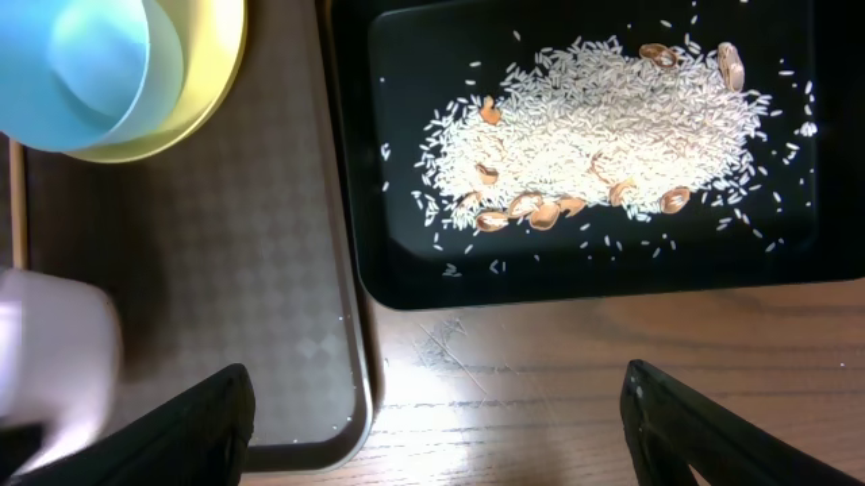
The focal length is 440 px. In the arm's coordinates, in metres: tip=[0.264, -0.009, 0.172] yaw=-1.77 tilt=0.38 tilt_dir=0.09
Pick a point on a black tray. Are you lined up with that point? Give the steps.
Black tray: pixel (410, 42)
Spot straight below the gripper: (463, 276)
Error right in the picture ≈ -0.033 m
Error up in the picture ≈ 0.144 m
Picture right, in the arm's axes = (cos(yaw), sin(yaw)) = (cos(-1.77), sin(-1.77)) = (-0.198, -0.980)
Picture up, in the arm's axes = (-sin(yaw), cos(yaw)) = (0.980, -0.198)
Move = error right × picture right + error up × picture up = -0.033 × (-0.198, -0.980) + 0.144 × (0.980, -0.198) = (0.148, 0.004) m
Target = tip + move = (0.264, -0.009) + (0.148, 0.004) = (0.412, -0.005) m
Length of the move = √(0.148² + 0.004²) = 0.148 m
Lined up (within 0.02 m)? 0.148 ≥ 0.02, so no
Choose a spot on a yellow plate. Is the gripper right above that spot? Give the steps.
Yellow plate: pixel (208, 20)
Spot straight below the gripper: (463, 276)
Error right in the picture ≈ -0.161 m
Error up in the picture ≈ 0.160 m
Picture right, in the arm's axes = (cos(yaw), sin(yaw)) = (cos(-1.77), sin(-1.77)) = (-0.198, -0.980)
Picture up, in the arm's axes = (-sin(yaw), cos(yaw)) = (0.980, -0.198)
Move = error right × picture right + error up × picture up = -0.161 × (-0.198, -0.980) + 0.160 × (0.980, -0.198) = (0.189, 0.126) m
Target = tip + move = (0.264, -0.009) + (0.189, 0.126) = (0.453, 0.117) m
Length of the move = √(0.189² + 0.126²) = 0.227 m
Lined up (within 0.02 m)? 0.227 ≥ 0.02, so no
